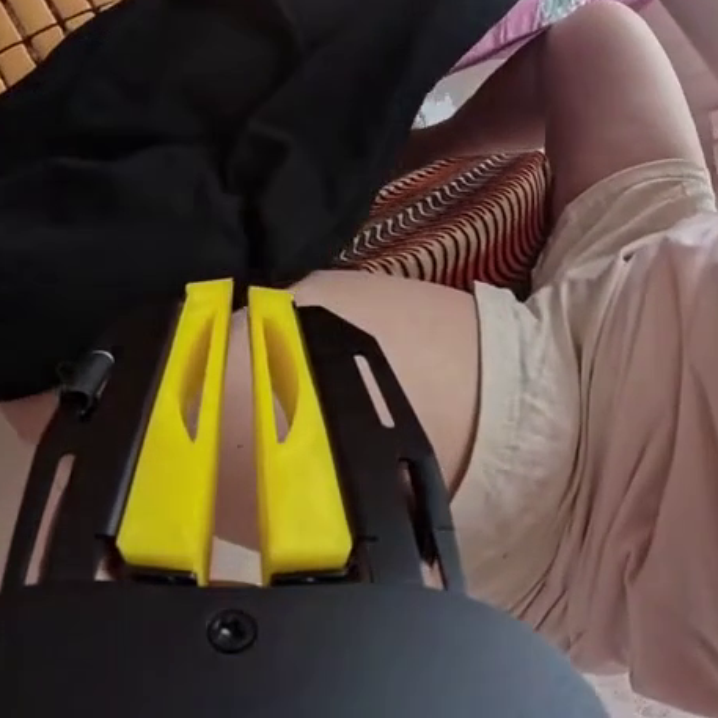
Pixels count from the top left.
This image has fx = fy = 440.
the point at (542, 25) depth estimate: 49.7 cm
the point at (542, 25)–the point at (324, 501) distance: 70.0 cm
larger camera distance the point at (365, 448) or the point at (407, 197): the point at (407, 197)
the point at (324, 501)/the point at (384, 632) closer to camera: the point at (384, 632)
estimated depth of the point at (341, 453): 8.2 cm
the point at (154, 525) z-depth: 6.3 cm
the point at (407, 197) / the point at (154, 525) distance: 47.1 cm
